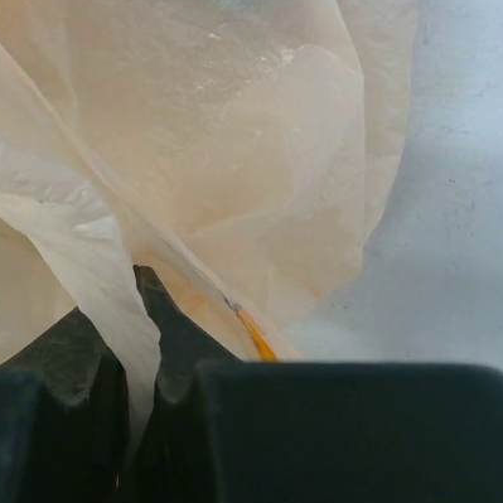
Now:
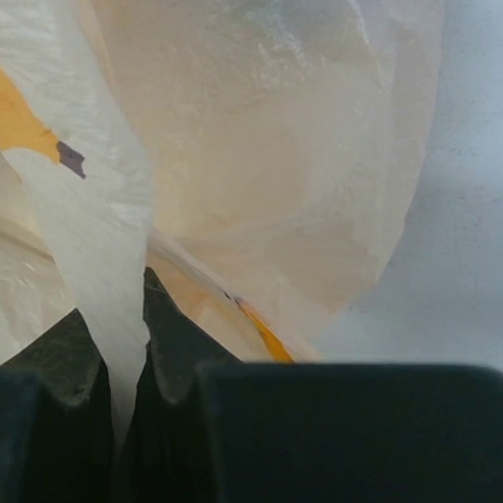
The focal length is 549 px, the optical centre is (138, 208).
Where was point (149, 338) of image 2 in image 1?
on the gripper
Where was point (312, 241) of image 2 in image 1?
[289, 231]
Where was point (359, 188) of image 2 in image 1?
[340, 172]
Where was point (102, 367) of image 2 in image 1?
on the gripper
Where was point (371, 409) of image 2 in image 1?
on the gripper
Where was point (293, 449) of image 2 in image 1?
on the gripper
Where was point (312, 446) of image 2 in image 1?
on the gripper
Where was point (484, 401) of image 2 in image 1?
on the gripper
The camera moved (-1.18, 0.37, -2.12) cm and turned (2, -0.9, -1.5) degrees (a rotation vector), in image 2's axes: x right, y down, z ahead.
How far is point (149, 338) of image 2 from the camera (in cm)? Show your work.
Match in image 1: it moves with the camera, so can't triangulate
Depth by eye ≈ 9.0 cm
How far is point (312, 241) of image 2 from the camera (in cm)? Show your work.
Match in image 1: (289, 231)
Lens distortion: small
Without the rotation = (289, 231) rotated by (-2, 0.9, 1.5) degrees = (298, 254)
Parallax in x = 298 - 312 = -14 px
Pixels from centre = 298 - 138 = 160 px
Depth = (focal length × move right - pixels from centre × move ahead) / parallax = (549 × (-1.18) - 160 × (-2.12)) / (-14) = (-647.82 - (-339.2)) / (-14) = -308.62 / (-14) = 22.0 cm
